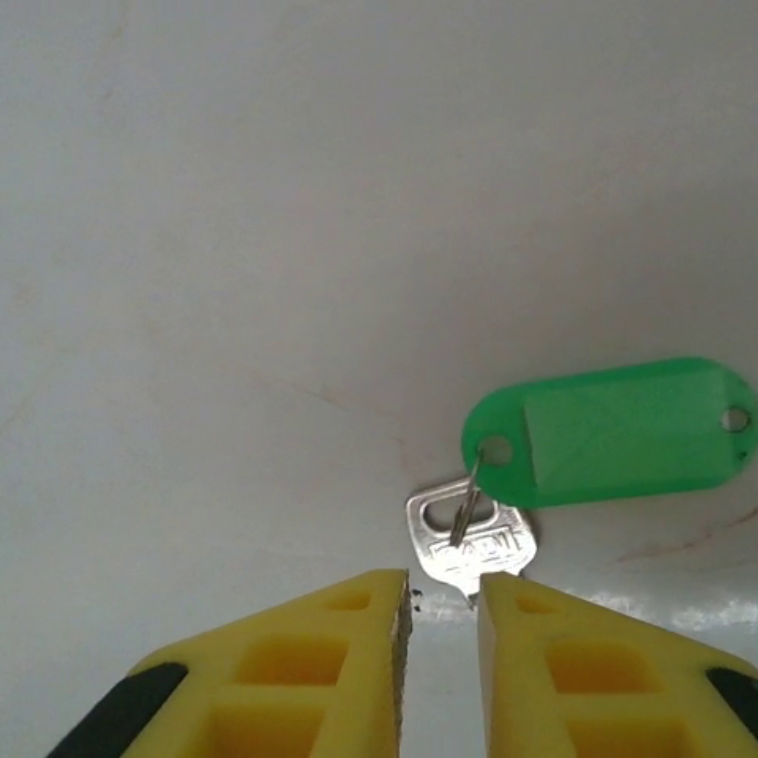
Reading the scene left to right like a line of text, which comes first, the green oval tag at (618, 428) or the silver key at (472, 540)?
a. the silver key
b. the green oval tag
a
From the camera's view, to catch the silver key at (472, 540) before it topples sideways into the green oval tag at (618, 428), put the support on its right or left side?
a. right
b. left
a
